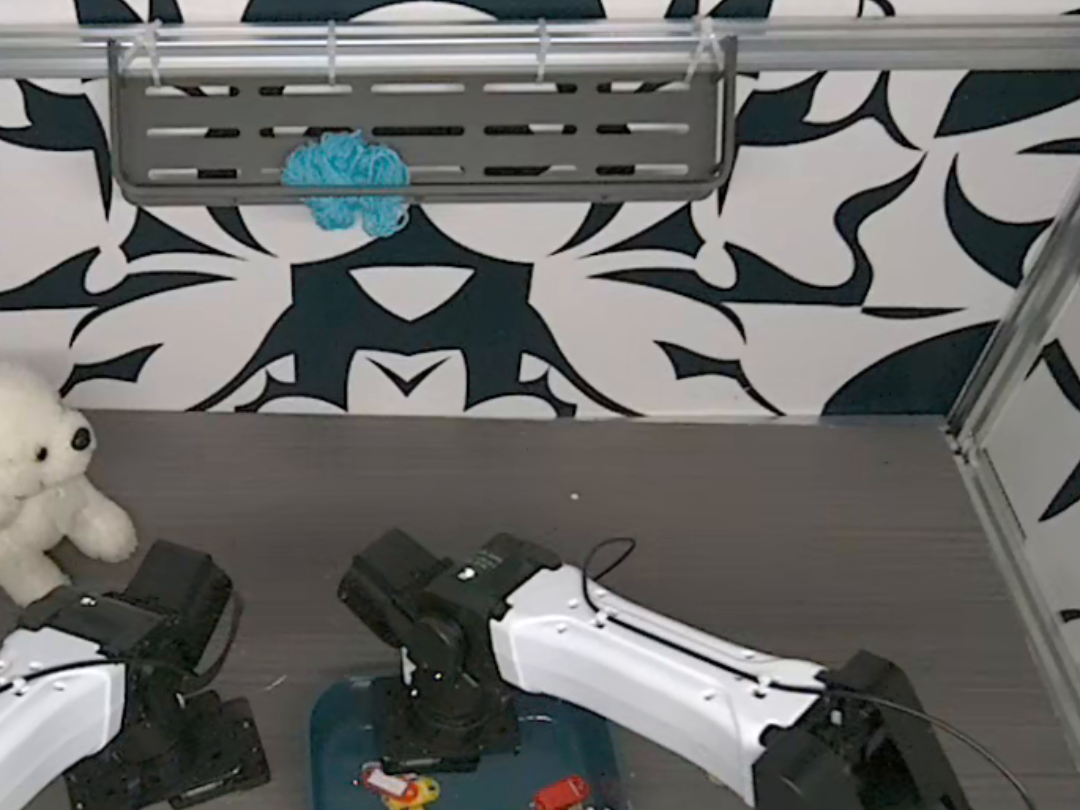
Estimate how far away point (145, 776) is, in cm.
75.5
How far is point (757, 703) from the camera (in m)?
0.568
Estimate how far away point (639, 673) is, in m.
0.609
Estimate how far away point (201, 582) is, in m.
0.745
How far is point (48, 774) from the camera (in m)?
0.578
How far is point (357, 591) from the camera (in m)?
0.785
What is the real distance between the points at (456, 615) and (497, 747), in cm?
19.2
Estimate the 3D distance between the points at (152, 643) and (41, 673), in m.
0.071
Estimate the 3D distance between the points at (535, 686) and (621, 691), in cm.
7.1
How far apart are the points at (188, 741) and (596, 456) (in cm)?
64.9
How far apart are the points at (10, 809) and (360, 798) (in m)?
0.440
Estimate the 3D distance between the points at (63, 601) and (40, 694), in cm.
9.1
